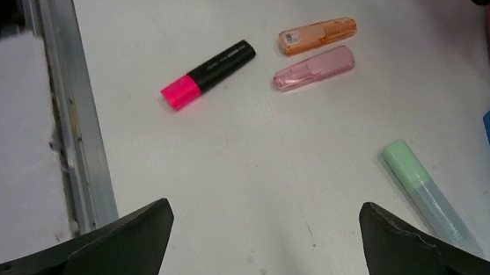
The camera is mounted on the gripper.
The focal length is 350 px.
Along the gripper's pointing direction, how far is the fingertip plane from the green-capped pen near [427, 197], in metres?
The green-capped pen near [427, 197] is 0.084 m ahead.

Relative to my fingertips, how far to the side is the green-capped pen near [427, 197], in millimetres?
Just about 130 mm right.

